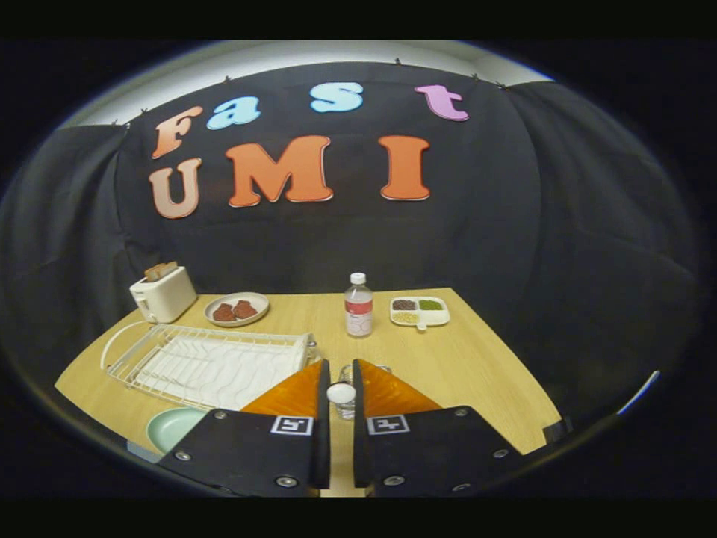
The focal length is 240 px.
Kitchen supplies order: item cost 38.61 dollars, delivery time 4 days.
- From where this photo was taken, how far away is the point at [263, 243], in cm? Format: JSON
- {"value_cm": 83.2}
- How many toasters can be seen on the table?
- One toaster
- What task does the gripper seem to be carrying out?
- It seems to be reaching for or handling a small clear container with a white top on the table.
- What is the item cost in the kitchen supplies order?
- The item cost is 38.61 dollars.
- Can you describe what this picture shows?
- A black two-jawed gripper with orange inner parts is over a wooden table holding a toaster, a dish rack, a bottle and dishes of food, in front of a black curtain with colourful letters spelling "Fast UMI".
